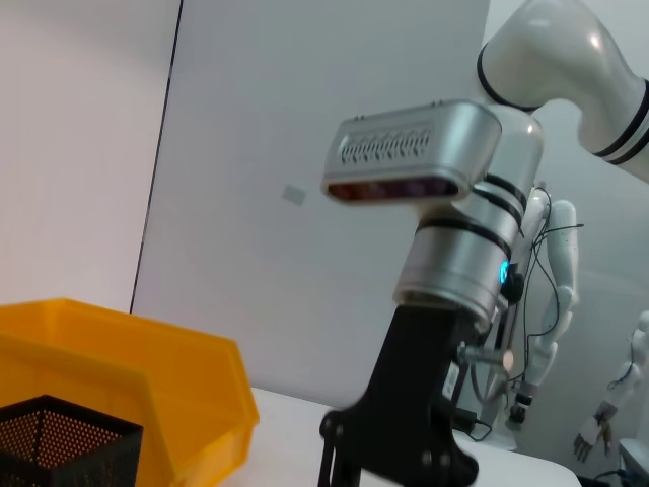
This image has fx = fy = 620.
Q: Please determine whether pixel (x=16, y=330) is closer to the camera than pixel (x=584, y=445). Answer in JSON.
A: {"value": true}
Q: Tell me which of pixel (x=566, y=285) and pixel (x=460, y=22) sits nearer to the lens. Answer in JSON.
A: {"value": "pixel (x=460, y=22)"}
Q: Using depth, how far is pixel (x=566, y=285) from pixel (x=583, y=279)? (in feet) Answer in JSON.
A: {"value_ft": 1.4}
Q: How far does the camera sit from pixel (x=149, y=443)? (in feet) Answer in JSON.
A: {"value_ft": 1.3}
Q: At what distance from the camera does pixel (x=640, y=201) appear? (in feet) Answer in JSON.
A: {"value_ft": 8.1}
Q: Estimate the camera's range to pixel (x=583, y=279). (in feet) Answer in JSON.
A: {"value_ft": 8.4}
